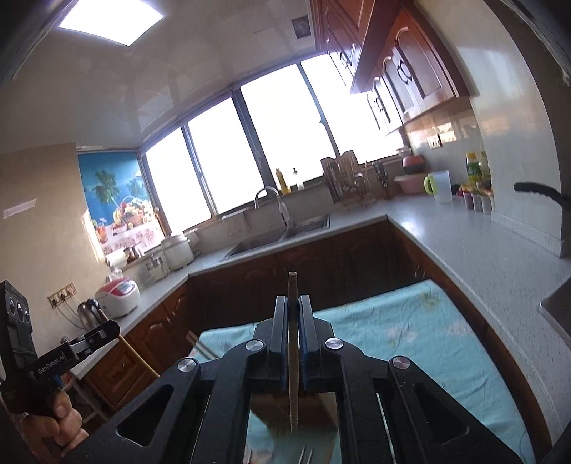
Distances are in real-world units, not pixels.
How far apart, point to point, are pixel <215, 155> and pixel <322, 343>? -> 221 centimeters
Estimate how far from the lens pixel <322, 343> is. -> 8 centimeters
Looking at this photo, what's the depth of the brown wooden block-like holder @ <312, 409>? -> 25 centimeters
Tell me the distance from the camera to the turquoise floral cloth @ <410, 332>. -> 40 centimeters
